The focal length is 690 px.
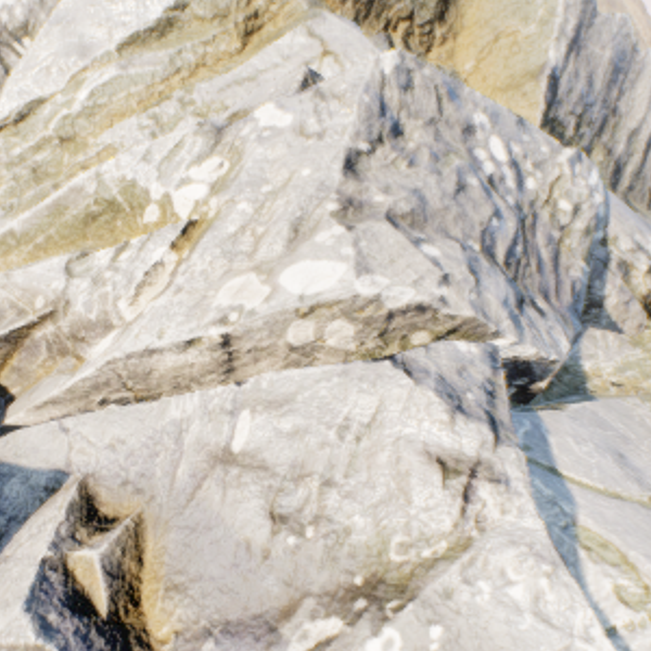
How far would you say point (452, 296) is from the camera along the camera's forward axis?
28.8 feet

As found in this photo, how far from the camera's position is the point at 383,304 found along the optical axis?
832 cm

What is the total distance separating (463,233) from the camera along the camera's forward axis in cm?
1052

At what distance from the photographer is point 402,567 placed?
18.9ft

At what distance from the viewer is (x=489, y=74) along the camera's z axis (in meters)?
19.5

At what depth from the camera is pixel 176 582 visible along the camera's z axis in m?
6.34

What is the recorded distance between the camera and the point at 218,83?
15.5 metres

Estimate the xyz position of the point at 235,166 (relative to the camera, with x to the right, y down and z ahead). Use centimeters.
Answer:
(-132, -217, 987)

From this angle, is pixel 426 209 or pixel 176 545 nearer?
pixel 176 545

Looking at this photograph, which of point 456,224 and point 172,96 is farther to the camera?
point 172,96

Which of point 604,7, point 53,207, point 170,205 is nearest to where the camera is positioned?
point 170,205

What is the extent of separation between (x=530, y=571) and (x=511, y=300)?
5.36m

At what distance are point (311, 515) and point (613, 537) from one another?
3.67m

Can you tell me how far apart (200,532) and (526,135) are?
1021 cm

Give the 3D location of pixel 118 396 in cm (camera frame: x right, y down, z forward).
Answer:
(-273, 93, 873)

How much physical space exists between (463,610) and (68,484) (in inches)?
174

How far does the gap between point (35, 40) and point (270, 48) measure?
594 cm

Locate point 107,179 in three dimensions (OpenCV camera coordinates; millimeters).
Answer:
(-3209, -2109, 9980)

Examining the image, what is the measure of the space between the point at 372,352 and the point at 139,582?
4.11 meters

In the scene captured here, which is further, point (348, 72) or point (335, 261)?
point (348, 72)

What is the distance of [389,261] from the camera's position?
8413 millimetres

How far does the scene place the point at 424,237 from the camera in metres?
9.51

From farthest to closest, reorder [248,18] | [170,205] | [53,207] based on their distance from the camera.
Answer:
[248,18] → [53,207] → [170,205]
